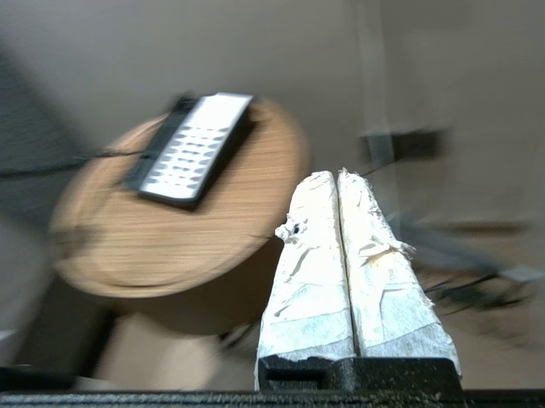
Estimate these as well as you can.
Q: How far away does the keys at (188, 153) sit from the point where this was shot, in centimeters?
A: 55.0cm.
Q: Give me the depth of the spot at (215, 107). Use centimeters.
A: 57.4cm.
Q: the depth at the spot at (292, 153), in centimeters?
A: 52.5cm.
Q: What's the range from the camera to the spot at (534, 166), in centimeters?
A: 75.4cm.
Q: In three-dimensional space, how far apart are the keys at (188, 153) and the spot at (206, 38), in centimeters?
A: 26.6cm.
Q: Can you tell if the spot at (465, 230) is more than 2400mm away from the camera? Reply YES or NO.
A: NO.
